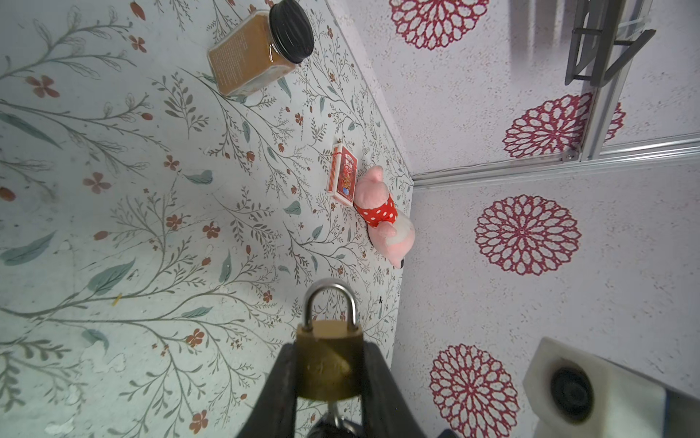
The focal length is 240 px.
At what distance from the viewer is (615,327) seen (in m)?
0.464

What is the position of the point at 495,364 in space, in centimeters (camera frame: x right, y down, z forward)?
(36.5, 30.2, 53.5)

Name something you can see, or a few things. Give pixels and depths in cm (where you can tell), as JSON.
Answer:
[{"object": "key", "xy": [333, 410]}, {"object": "brass padlock", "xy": [328, 360], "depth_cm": 8.0}]

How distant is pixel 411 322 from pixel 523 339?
9.52 inches

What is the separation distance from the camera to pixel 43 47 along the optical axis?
0.162 metres

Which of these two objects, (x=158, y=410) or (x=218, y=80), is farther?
(x=218, y=80)

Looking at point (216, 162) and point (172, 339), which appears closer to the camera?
point (172, 339)

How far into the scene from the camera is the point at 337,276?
0.423 m

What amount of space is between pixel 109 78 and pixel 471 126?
701 millimetres

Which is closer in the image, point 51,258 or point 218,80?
point 51,258

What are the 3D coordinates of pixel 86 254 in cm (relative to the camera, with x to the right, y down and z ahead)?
(-17.3, 2.5, 17.5)

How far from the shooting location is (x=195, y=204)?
23.8cm

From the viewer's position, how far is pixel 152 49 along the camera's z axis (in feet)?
0.703

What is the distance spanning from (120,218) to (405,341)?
667 millimetres

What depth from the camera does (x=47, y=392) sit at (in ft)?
0.517

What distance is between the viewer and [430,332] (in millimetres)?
630

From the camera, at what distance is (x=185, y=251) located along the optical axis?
0.229 meters

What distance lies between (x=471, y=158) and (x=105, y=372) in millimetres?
833
